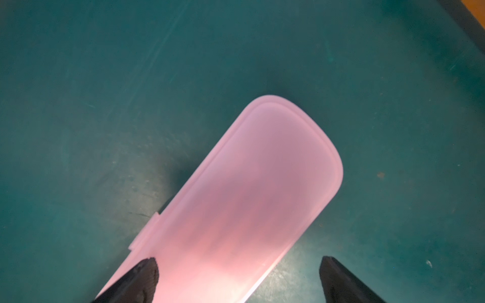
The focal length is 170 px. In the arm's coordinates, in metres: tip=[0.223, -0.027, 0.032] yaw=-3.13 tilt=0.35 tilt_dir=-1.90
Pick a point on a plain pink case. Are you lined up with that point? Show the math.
Plain pink case: at (265, 182)
Spot straight below the gripper: (236, 243)
Gap right in the picture ≈ 0.018 m
Gap up in the picture ≈ 0.038 m
Picture right, in the arm's axes = (cos(yaw), sin(yaw)) = (cos(-3.13), sin(-3.13)) = (-1.000, -0.012)
Picture up, in the arm's axes = (-sin(yaw), cos(yaw)) = (0.012, -1.000)
Move = gap right × picture right + gap up × picture up = 0.018 × (-1.000, -0.012) + 0.038 × (0.012, -1.000) = (-0.018, -0.038) m
Goal = tip + move = (0.223, -0.027) + (-0.018, -0.038) = (0.205, -0.065) m
Length of the move = √((-0.018)² + (-0.038)²) = 0.042 m
Lined up (within 0.02 m)? 0.042 ≥ 0.02, so no
